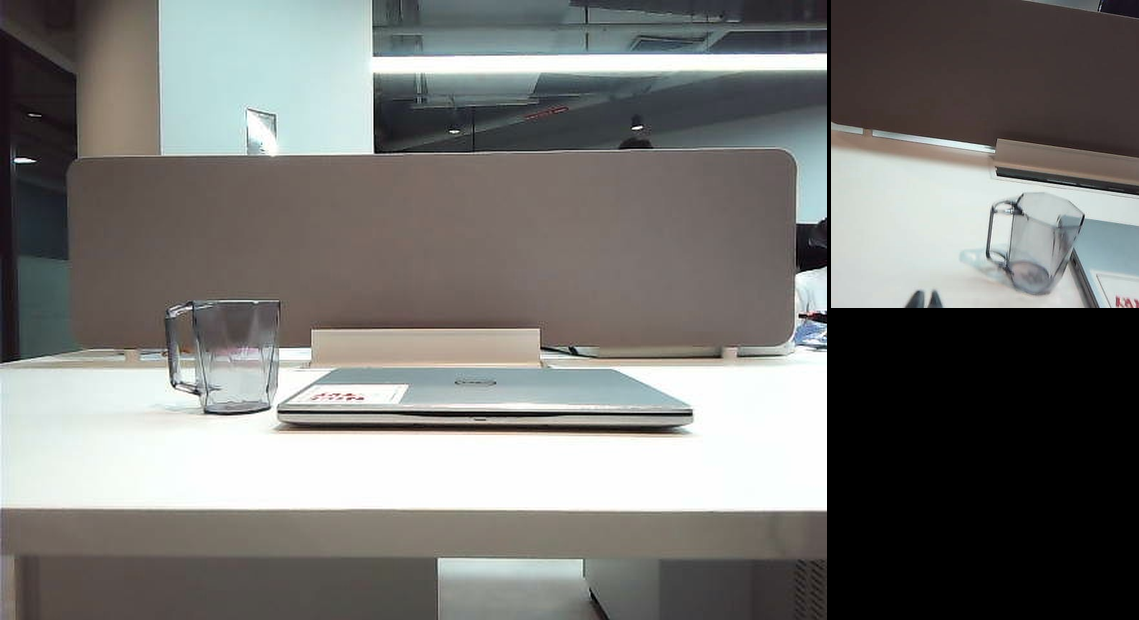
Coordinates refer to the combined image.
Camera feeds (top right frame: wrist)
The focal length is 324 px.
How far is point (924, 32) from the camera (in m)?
0.690
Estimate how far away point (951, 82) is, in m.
0.735
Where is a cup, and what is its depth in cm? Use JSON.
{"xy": [1040, 243], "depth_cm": 36.3}
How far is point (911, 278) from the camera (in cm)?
39.5
